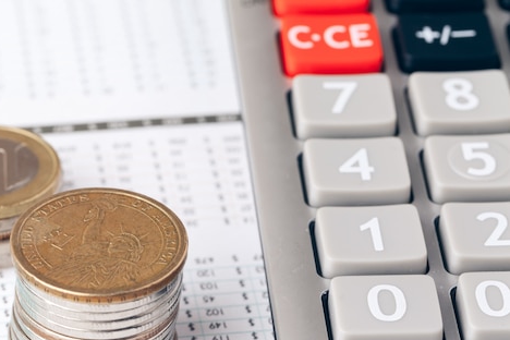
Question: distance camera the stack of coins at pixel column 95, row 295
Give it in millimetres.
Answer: The depth is 233 millimetres.

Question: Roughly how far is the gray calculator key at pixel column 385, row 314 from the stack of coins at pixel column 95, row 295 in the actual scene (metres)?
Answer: That's roughly 0.045 metres.

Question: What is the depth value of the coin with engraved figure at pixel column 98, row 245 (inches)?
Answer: Close to 9.6 inches.

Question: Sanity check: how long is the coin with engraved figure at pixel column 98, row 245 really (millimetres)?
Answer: About 26 millimetres, I think.

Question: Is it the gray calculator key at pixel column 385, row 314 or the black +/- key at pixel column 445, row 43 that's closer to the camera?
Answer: The closer one is the gray calculator key.

